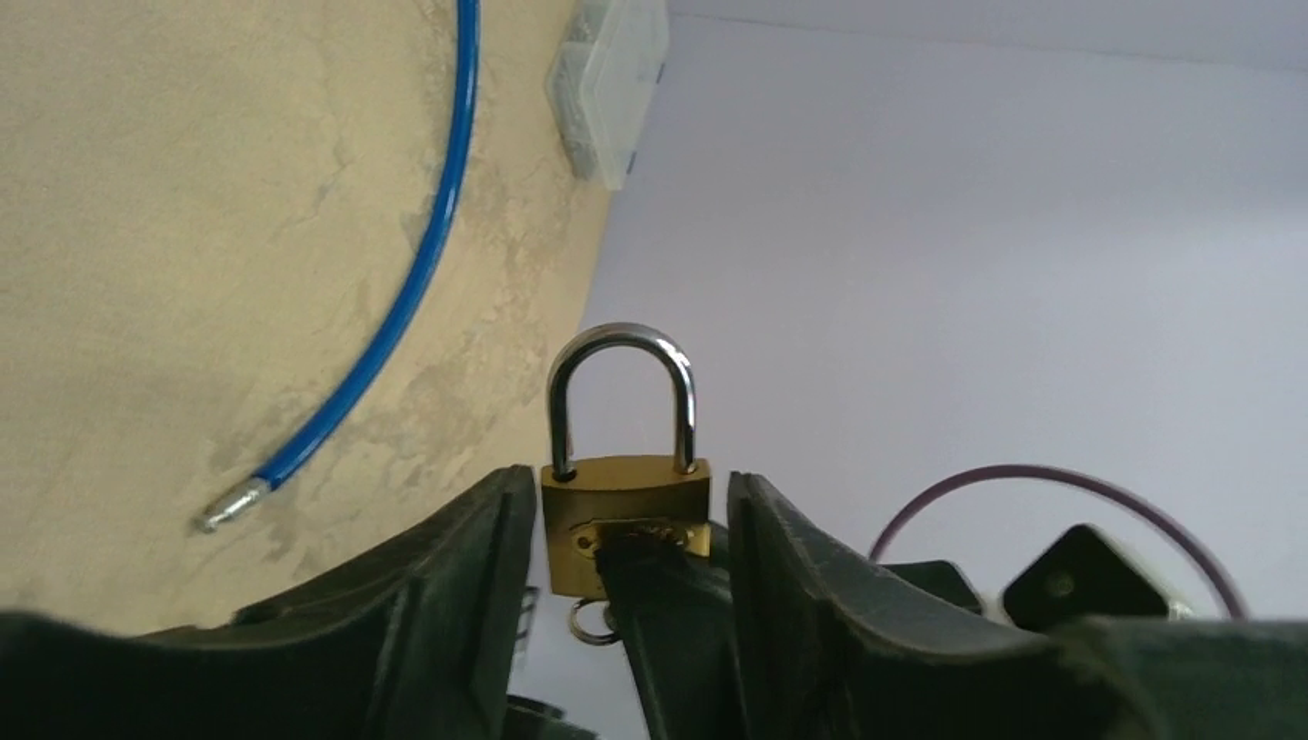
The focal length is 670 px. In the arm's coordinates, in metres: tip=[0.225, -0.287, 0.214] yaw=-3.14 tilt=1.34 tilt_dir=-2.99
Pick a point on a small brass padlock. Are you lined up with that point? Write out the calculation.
Small brass padlock: pixel (628, 494)
Where the gripper would land, going straight down: left of the image
Error right in the image: about -0.008 m (measured in the arm's xy plane; from this camera angle, the point appears right of the landing spot)
Error up in the image: about 0.006 m
Image right, in the arm's axes = (cos(yaw), sin(yaw)) = (cos(-3.14), sin(-3.14)) = (-1.000, -0.002)
Image up, in the arm's axes = (-sin(yaw), cos(yaw)) = (0.002, -1.000)
Move = error right * image right + error up * image up = -0.008 * (-1.000, -0.002) + 0.006 * (0.002, -1.000) = (0.008, -0.006) m
Target = tip + move = (0.225, -0.287) + (0.008, -0.006) = (0.233, -0.293) m
Distance to move = sqrt(0.008^2 + (-0.006)^2) = 0.010 m
Lined up (within 0.02 m)? 0.010 < 0.02, so yes
